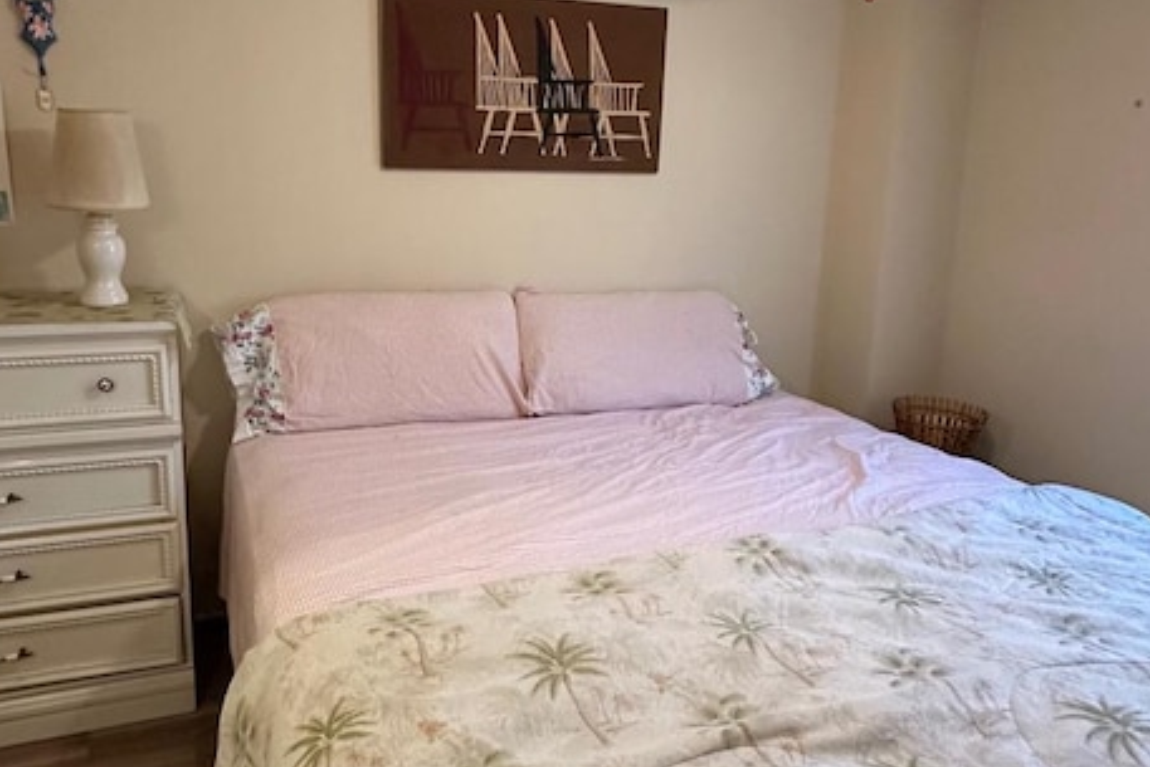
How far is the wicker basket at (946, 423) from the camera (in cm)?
308.6
